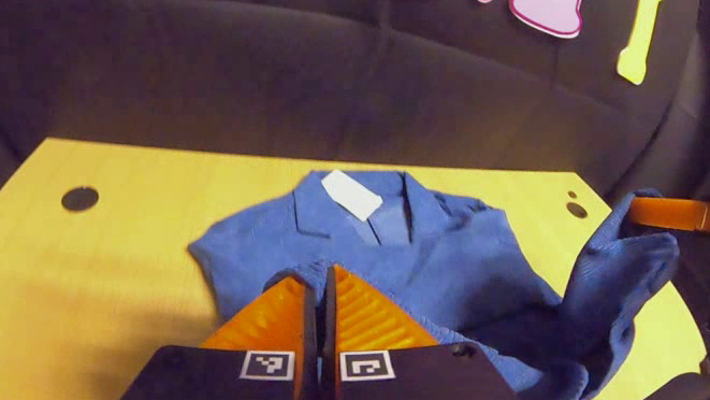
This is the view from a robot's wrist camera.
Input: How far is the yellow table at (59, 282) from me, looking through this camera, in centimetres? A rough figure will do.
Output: 28 cm
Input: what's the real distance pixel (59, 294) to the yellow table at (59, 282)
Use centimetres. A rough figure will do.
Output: 2 cm
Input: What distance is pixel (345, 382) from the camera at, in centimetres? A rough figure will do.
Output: 7 cm
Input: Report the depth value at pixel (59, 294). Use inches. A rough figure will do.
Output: 10 in
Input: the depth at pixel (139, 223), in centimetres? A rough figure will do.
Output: 39 cm
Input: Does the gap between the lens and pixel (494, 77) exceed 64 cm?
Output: no
